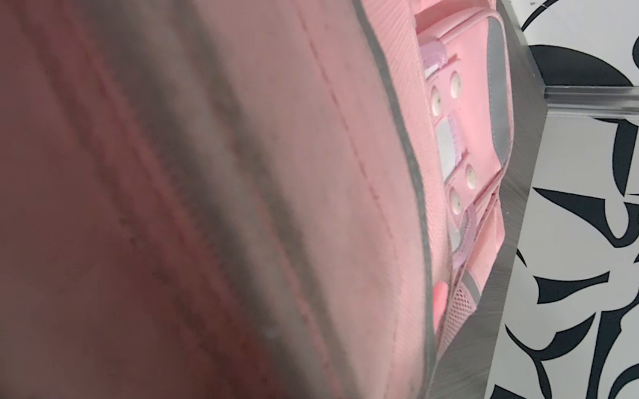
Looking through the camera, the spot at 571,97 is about 26.2in away.
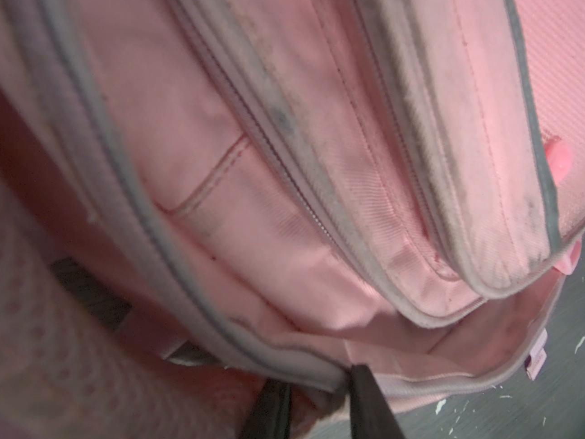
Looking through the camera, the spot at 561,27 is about 4.0in away.
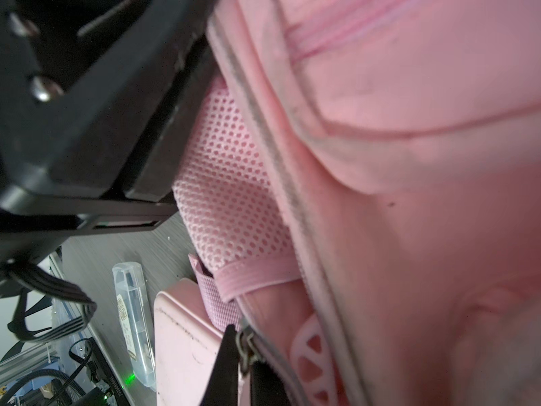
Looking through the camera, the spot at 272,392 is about 2.5in away.
